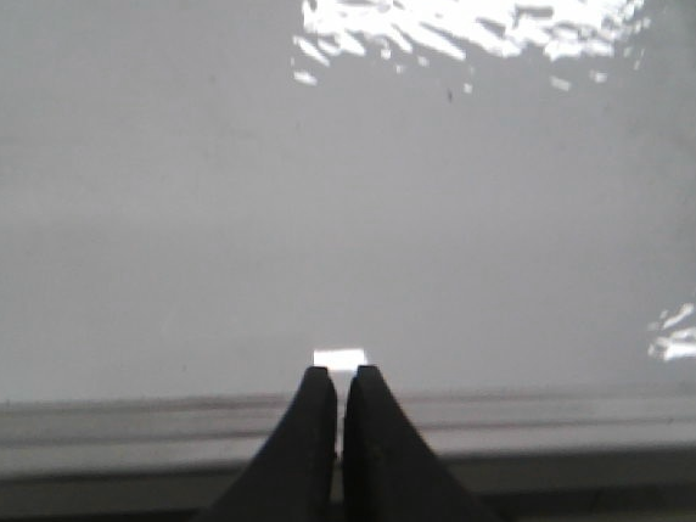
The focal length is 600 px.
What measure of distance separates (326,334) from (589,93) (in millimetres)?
122

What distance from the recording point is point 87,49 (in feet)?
0.600

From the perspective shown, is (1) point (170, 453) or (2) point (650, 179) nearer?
(1) point (170, 453)

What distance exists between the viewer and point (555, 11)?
207 millimetres

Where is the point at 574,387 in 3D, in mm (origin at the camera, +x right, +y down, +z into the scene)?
(73, 41, 196)

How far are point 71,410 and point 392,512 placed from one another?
0.127 meters

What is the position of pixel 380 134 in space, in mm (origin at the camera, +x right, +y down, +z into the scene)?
(11, -41, 194)

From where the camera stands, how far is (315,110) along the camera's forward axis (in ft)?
0.630

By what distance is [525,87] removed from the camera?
0.203 meters

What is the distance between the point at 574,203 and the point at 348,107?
0.082 meters

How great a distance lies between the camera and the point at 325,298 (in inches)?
7.39

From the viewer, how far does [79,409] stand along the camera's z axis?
0.168 m

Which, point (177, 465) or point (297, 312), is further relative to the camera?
point (297, 312)

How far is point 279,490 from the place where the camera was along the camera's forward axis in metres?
0.073

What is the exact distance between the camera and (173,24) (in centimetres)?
18.7

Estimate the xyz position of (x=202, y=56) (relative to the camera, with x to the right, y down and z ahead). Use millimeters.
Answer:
(-46, -65, 188)

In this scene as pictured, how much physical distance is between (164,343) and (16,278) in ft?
0.151

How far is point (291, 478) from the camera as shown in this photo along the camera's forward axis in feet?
0.249

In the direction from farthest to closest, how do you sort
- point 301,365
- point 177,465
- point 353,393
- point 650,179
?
point 650,179 > point 301,365 > point 177,465 > point 353,393

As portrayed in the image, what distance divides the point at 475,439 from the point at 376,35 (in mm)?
132

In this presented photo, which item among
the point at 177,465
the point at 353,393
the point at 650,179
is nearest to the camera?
the point at 353,393

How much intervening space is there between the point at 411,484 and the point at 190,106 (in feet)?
0.478

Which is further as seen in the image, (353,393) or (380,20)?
(380,20)
